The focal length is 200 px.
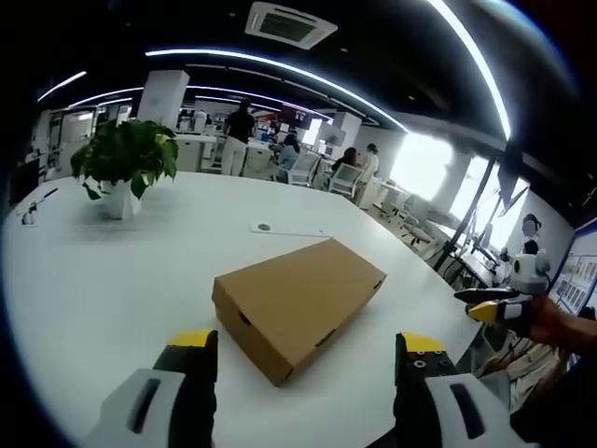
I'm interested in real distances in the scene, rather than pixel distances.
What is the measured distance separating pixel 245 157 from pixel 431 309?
2913 millimetres

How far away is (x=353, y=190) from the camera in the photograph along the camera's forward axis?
3.098 metres

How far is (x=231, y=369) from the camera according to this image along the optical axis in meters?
0.221

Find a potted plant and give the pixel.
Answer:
(127, 163)

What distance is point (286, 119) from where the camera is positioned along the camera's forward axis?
104.97 inches

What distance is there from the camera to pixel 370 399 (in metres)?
0.226

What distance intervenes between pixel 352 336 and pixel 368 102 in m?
4.673

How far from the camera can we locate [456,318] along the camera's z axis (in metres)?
0.478

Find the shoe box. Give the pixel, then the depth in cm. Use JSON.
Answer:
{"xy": [300, 306], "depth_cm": 25.3}

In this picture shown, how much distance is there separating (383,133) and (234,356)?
5771 millimetres

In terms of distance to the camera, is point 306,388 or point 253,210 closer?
point 306,388

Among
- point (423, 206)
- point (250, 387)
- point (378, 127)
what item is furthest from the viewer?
point (378, 127)

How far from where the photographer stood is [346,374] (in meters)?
0.264

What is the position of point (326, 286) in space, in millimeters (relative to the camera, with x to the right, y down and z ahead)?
(30, 69, 305)

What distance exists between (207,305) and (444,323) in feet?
2.009

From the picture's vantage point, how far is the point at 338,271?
352mm

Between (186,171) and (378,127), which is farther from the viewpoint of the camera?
(378,127)

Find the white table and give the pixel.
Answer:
(112,281)

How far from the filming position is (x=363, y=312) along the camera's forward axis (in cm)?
40.9

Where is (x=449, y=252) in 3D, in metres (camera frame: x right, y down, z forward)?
(0.747, 0.053, 0.839)

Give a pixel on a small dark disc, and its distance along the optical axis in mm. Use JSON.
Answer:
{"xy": [264, 227], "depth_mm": 606}
